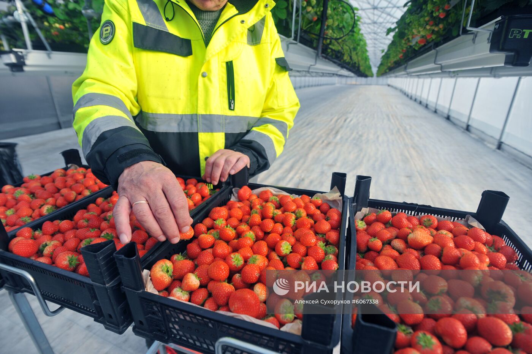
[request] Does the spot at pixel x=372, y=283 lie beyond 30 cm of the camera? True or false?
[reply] true
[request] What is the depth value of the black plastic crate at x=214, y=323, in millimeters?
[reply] 421 mm
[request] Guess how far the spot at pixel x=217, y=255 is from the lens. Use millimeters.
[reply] 573 mm
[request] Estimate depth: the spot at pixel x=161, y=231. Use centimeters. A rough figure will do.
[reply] 48 cm
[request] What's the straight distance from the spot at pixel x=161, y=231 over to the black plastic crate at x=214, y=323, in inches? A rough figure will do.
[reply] 6 in
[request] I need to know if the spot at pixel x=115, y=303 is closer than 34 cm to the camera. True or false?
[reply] false
